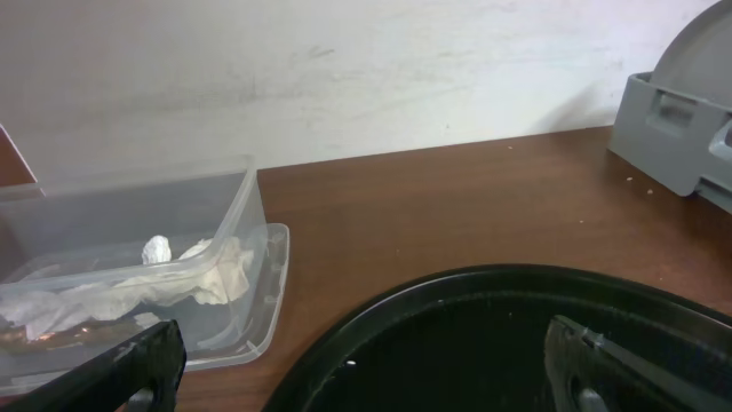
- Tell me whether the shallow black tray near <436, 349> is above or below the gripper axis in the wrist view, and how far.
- 15.1 centimeters down
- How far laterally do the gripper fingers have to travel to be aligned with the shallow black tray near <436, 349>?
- 5.3 centimeters right
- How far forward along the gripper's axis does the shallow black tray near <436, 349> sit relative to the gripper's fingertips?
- 13.7 centimeters
